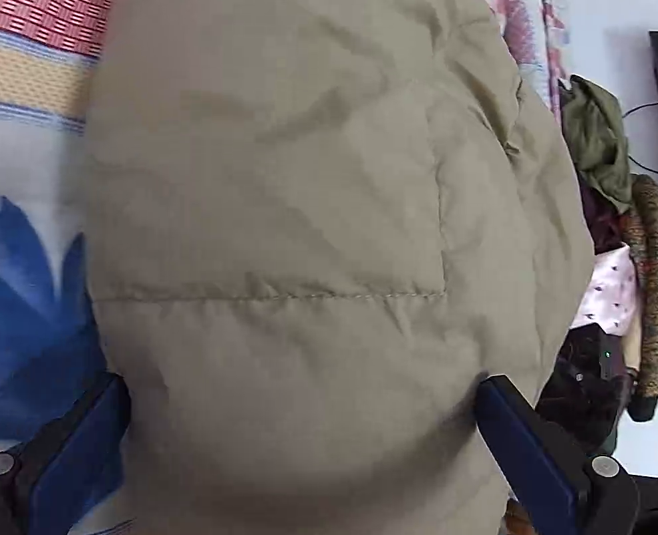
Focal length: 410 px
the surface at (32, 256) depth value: 0.09 m.
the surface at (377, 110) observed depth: 0.09 m.
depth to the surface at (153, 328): 0.09 m.
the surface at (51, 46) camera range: 0.08 m.
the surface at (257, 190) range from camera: 0.08 m.
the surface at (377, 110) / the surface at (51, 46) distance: 0.09 m.
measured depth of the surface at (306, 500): 0.09 m.
